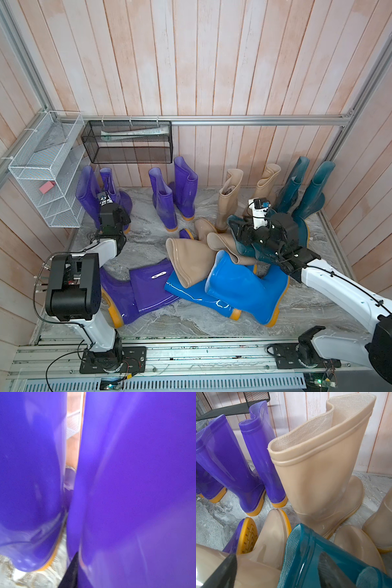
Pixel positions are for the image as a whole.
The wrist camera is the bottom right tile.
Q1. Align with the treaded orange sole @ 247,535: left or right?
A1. Easy: left.

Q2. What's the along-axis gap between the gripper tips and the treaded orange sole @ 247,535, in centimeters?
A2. 16.4 cm more.

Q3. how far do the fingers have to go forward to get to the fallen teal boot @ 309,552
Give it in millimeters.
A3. 29 mm more.

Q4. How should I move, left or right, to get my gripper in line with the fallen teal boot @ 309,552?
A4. It's right for the fallen teal boot @ 309,552.

